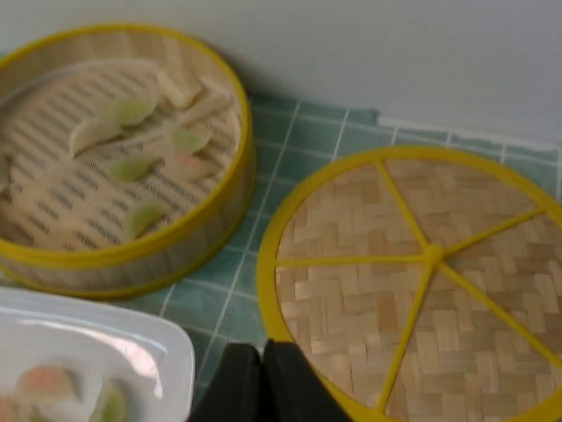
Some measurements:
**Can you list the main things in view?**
A round steamer basket holding dumpling-shaped pieces, a woven lid, a white dish with more pieces, a green tiled surface, a pale wall and a dark gripper tip.

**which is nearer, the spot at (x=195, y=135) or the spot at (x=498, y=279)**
The spot at (x=498, y=279).

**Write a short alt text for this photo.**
A toy-like bamboo steamer scene on a green tiled surface, with dumpling-shaped pieces in a basket and on a white dish.

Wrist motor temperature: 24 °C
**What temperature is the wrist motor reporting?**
24 °C

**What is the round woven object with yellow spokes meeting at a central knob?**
A steamer basket lid

